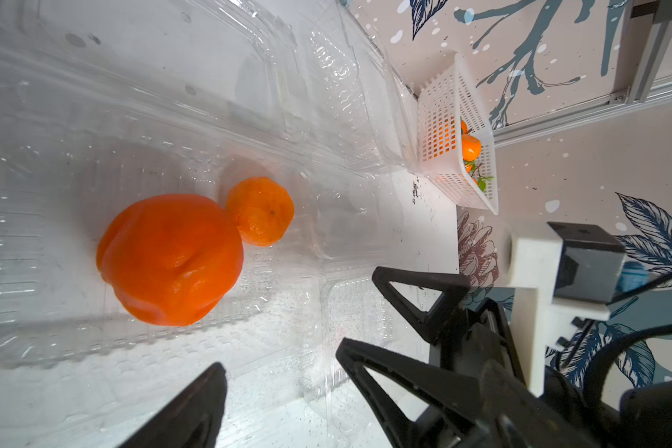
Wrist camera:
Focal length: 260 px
To point the jaws dead-on at the large orange at pixel (169, 258), how much should they move horizontally and vertically in the gripper frame? I need it in centimetres. Answer in JSON. Count left and down as positive.
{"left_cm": 9.9, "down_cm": -1.0}
How far past the fingertips, in the pointing direction, is the large orange at pixel (169, 258)? I need it in centimetres. Answer in JSON.
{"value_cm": 5.5}
